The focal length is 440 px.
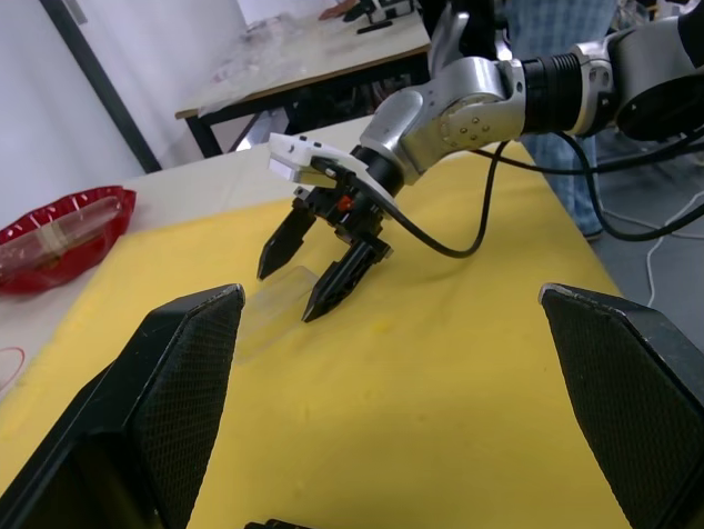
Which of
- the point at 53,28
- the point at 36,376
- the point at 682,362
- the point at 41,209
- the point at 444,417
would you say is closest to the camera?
the point at 682,362

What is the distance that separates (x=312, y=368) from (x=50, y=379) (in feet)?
0.836

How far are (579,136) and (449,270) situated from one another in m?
0.145

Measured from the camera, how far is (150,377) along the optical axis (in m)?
0.061

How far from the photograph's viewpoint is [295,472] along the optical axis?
25.4 cm

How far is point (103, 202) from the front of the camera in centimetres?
60.8

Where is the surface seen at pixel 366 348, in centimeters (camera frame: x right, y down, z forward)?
(1.1, 6.0, 31.4)

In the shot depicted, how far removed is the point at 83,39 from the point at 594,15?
111.0 cm

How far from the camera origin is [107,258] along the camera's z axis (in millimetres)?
545

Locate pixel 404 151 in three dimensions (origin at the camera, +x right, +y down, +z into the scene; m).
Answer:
(0.043, -0.091, 0.355)

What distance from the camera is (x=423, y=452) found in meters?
0.242

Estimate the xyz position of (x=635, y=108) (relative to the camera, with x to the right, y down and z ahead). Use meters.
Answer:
(0.195, -0.107, 0.298)

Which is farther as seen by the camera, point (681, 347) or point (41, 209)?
point (41, 209)

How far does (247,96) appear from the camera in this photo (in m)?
1.106

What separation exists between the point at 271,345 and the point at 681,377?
304 mm

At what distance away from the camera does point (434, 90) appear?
0.344 m

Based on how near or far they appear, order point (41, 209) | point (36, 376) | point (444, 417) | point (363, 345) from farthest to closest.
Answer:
point (41, 209)
point (36, 376)
point (363, 345)
point (444, 417)

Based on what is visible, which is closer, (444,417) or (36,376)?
(444,417)

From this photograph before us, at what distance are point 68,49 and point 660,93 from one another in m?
1.159

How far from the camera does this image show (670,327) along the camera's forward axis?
0.069 metres

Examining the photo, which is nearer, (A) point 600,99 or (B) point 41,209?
(A) point 600,99

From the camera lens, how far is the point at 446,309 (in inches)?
12.64

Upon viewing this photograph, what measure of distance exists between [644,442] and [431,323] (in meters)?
0.249
